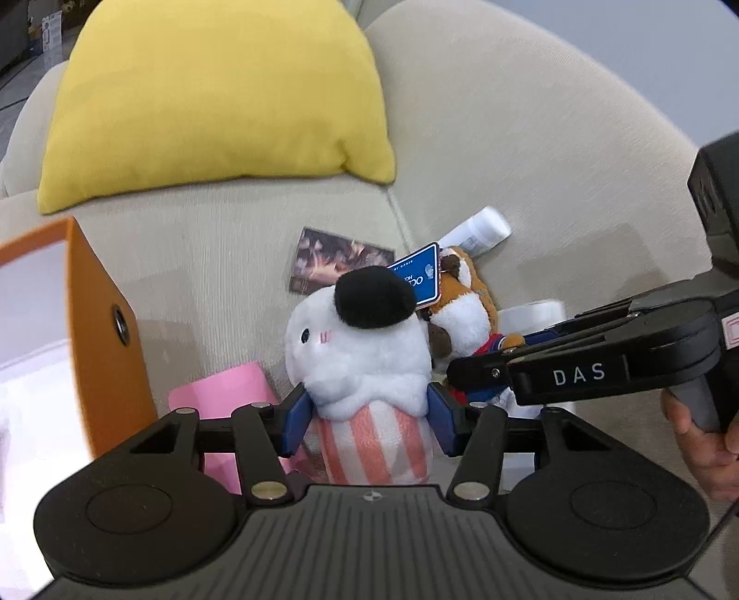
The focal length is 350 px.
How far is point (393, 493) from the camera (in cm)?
6.3
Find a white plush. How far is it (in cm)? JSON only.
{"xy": [347, 367], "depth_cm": 13.5}
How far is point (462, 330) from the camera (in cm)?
18.8
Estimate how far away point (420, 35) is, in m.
0.380
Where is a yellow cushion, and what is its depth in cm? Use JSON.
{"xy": [173, 92], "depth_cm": 24.5}
